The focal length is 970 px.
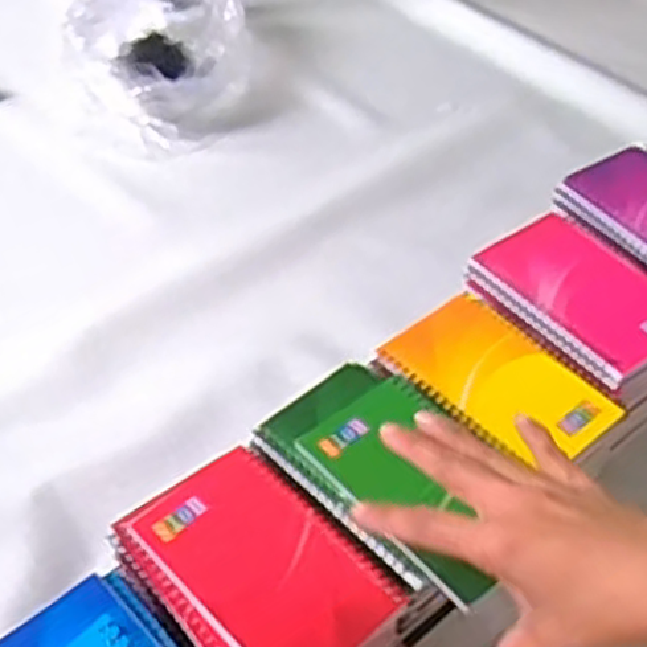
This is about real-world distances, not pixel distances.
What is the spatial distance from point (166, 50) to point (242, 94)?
0.095 meters

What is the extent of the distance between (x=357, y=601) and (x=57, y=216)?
441 mm

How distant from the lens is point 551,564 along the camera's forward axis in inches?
16.48

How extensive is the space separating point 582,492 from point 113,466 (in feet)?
0.987

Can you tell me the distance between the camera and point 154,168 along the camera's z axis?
0.835 metres

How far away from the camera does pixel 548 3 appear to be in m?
1.022

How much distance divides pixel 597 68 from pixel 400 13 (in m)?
0.214

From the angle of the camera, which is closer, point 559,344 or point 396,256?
point 559,344

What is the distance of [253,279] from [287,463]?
24.2 cm

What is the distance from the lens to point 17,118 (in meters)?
0.863

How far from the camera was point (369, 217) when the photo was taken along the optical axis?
82.2 centimetres

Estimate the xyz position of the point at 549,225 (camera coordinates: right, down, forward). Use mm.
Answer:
(156, -68, 674)

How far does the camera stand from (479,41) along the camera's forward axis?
0.984 meters

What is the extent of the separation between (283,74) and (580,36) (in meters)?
0.306

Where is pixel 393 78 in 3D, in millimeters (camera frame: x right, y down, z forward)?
(69, -242, 950)

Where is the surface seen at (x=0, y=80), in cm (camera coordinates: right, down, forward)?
(-31.1, -23.4, 91.0)

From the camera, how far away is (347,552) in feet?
1.676

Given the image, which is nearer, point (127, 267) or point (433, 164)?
point (127, 267)

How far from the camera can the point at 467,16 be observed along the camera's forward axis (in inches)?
39.79

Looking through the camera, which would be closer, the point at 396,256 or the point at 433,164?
the point at 396,256

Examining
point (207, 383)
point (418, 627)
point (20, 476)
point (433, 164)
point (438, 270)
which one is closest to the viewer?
point (418, 627)

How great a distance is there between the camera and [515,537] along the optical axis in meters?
0.429

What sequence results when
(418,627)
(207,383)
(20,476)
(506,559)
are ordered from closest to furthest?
(506,559) < (418,627) < (20,476) < (207,383)
